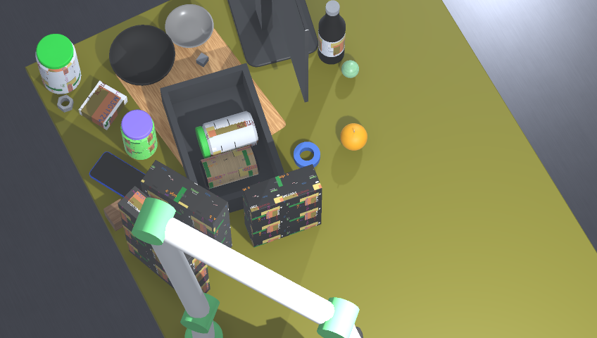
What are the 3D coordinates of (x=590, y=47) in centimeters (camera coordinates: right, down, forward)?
(77.9, -32.4, 527.5)

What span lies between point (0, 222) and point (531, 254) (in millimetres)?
1506

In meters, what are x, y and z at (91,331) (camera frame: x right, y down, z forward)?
(-0.523, 0.409, 4.980)

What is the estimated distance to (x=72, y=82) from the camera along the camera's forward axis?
4397 millimetres

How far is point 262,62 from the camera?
175.26 inches

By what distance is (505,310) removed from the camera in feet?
13.915

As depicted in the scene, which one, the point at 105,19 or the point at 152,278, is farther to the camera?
the point at 105,19

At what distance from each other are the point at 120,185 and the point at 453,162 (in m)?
0.736

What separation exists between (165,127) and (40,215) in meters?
0.815

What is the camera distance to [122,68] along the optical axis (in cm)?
444.6

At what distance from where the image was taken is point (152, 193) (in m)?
4.089

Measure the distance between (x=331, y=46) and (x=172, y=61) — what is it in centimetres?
35.8

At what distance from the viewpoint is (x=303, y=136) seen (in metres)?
4.395

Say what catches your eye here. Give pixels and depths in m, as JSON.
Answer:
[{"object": "nut", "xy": [63, 99], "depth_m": 4.419}, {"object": "jar", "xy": [227, 134], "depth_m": 4.311}]

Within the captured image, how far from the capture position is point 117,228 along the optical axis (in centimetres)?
430.4

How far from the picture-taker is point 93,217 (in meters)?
5.095

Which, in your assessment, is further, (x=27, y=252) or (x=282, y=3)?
(x=27, y=252)

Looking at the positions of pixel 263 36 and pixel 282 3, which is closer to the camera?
pixel 282 3
